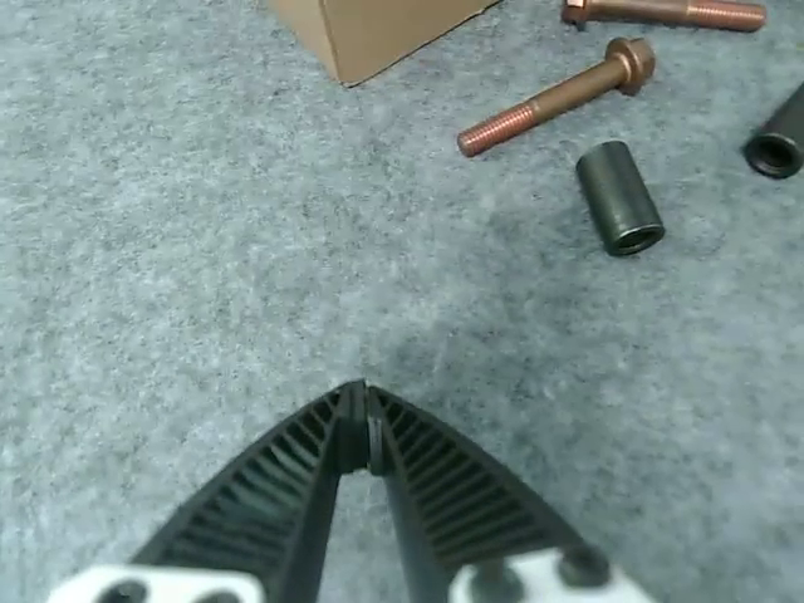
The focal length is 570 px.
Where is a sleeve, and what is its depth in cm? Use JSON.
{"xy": [618, 197], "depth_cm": 18.0}
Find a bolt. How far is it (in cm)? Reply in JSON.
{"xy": [559, 96], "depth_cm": 20.5}
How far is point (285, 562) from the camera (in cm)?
8.0
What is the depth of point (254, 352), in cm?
18.6
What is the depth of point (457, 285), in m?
0.188
